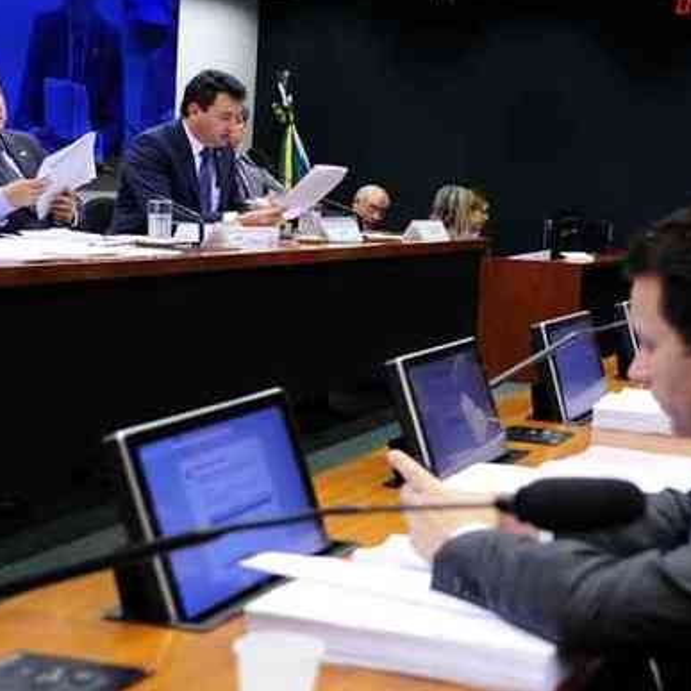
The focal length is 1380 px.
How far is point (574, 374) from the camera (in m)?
3.284
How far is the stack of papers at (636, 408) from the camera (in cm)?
299.6
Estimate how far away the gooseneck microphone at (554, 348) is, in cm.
296.7
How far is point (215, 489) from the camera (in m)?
1.625
